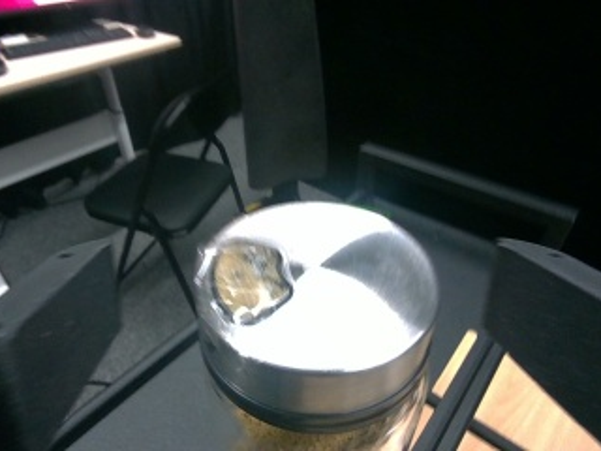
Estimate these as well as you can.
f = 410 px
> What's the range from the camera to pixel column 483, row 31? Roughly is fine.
Approx. 41 in.
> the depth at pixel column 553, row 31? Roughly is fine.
Approx. 38 in.
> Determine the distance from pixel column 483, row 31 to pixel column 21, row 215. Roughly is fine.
Approx. 74 in.
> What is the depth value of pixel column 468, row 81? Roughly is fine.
Approx. 44 in.
